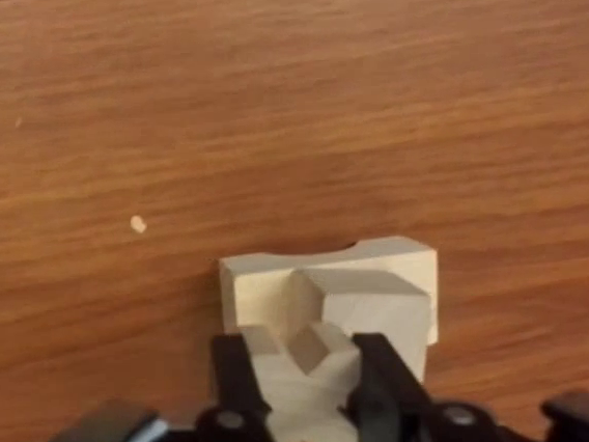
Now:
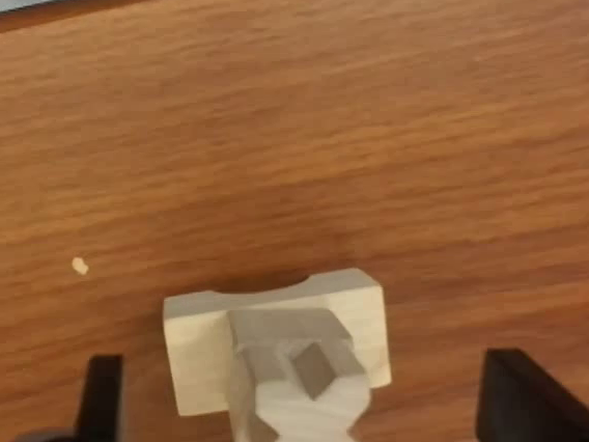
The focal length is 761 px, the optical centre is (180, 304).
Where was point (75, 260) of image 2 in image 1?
[133, 219]
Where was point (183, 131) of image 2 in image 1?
[247, 97]
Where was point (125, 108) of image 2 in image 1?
[194, 72]
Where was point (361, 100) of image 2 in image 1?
[413, 77]
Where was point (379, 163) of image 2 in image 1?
[425, 138]
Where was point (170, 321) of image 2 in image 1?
[240, 277]
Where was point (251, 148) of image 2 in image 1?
[310, 118]
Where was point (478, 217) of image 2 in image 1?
[510, 193]
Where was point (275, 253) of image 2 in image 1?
[325, 219]
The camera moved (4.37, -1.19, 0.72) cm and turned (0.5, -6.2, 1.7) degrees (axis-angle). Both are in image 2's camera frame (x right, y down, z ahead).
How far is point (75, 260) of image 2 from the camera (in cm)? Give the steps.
Same point in image 1: (133, 219)
Lens distortion: small
Without the rotation = (133, 219) rotated by (-0.5, 6.2, -1.7) degrees = (213, 226)
Disparity in x = 213 - 75 = 138 px
Pixels from centre = 213 - 180 = 33 px
Depth = (focal length · move right - pixels from centre · move ahead) / disparity = (761 · 4.37 - 33 · 0.72) / 138 = (3325.57 - 23.76) / 138 = 3301.81 / 138 = 23.9 cm
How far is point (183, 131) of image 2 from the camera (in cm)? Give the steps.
Same point in image 1: (247, 97)
Lens distortion: small
Without the rotation = (247, 97) rotated by (-0.5, 6.2, -1.7) degrees = (325, 98)
Disparity in x = 325 - 183 = 142 px
Pixels from centre = 325 - 180 = 145 px
Depth = (focal length · move right - pixels from centre · move ahead) / disparity = (761 · 4.37 - 145 · 0.72) / 142 = (3325.57 - 104.4) / 142 = 3221.17 / 142 = 22.7 cm
